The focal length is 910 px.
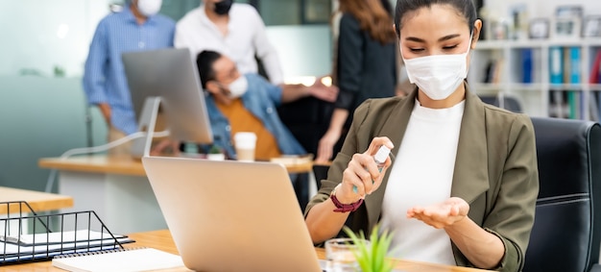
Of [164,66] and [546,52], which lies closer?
[164,66]

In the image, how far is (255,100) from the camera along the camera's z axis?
168 inches

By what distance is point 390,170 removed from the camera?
186 cm

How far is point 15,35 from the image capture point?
5176 mm

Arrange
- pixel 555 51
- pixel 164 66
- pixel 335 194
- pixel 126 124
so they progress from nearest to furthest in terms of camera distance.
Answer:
pixel 335 194
pixel 164 66
pixel 126 124
pixel 555 51

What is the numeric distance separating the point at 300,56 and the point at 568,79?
207cm

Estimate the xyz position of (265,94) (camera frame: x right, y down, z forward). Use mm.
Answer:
(-167, -197, 4336)

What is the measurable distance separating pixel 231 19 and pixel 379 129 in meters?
2.81

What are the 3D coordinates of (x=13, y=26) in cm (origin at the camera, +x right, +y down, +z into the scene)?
(-163, -62, 516)

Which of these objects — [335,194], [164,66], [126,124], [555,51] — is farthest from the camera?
[555,51]

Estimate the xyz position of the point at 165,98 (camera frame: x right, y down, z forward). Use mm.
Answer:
(-587, -163, 3961)

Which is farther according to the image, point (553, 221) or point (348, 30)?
point (348, 30)

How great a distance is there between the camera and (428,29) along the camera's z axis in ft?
5.75

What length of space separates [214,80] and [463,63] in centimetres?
246

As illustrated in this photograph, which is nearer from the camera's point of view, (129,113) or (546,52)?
(129,113)

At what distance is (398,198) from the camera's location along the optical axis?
6.00 ft

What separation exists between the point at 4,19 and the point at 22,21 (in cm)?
11

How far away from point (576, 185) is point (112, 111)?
327 centimetres

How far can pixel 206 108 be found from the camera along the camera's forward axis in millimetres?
4223

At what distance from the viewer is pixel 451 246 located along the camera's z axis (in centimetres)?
176

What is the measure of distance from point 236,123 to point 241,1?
8.43 ft

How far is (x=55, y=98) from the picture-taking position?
5.37m

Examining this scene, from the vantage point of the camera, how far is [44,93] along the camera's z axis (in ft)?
17.4
